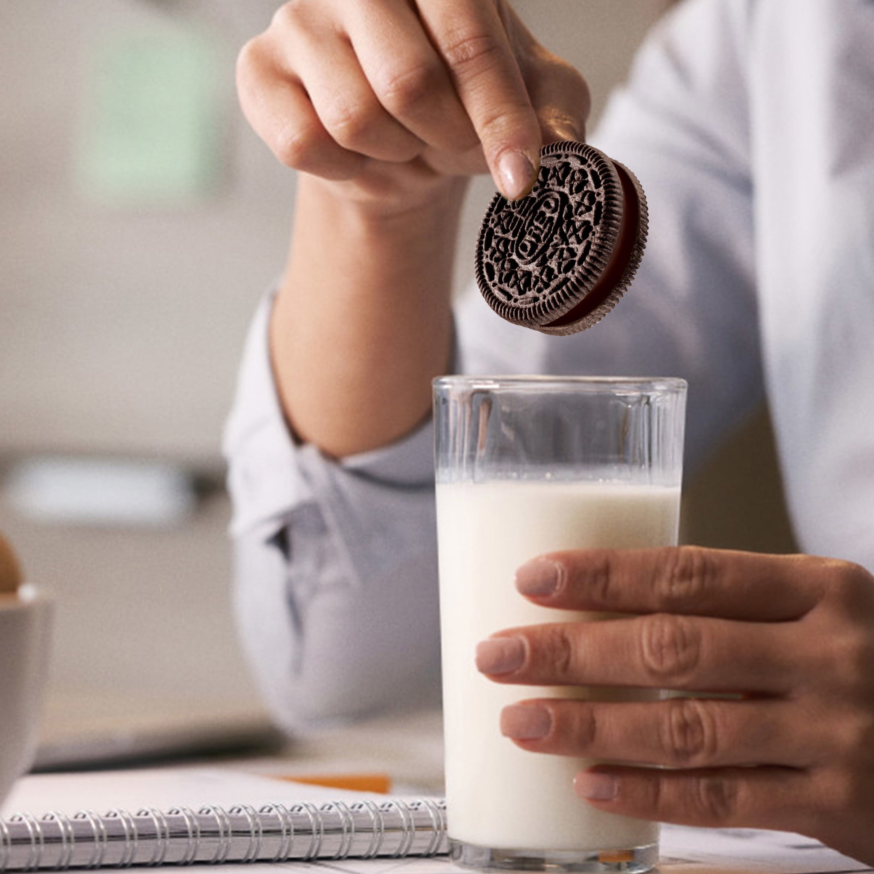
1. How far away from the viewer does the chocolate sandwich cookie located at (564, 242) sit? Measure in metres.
0.468
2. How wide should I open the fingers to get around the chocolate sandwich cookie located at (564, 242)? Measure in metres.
0.045
